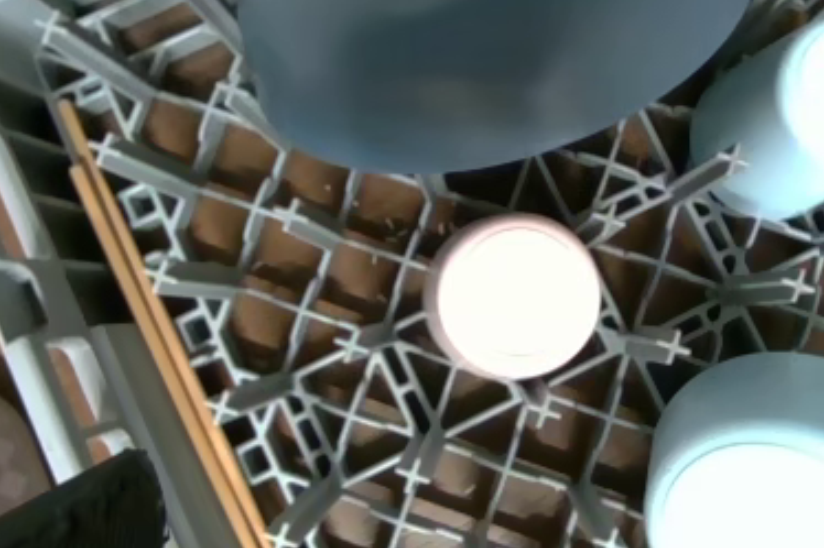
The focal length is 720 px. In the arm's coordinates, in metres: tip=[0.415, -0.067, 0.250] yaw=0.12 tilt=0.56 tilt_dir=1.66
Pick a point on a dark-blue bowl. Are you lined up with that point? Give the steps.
Dark-blue bowl: pixel (488, 9)
Where the gripper would land: (494, 393)
Gap right in the picture ≈ -0.004 m
Gap up in the picture ≈ 0.120 m
Picture right, in the arm's axes = (cos(yaw), sin(yaw)) = (cos(0.12), sin(0.12)) = (0.993, 0.120)
Picture up, in the arm's axes = (-sin(yaw), cos(yaw)) = (-0.120, 0.993)
Move = gap right × picture right + gap up × picture up = -0.004 × (0.993, 0.120) + 0.120 × (-0.120, 0.993) = (-0.018, 0.119) m
Goal = tip + move = (0.415, -0.067) + (-0.018, 0.119) = (0.397, 0.052) m
Length of the move = √((-0.018)² + 0.119²) = 0.120 m
Lined up (within 0.02 m)? 0.120 ≥ 0.02, so no
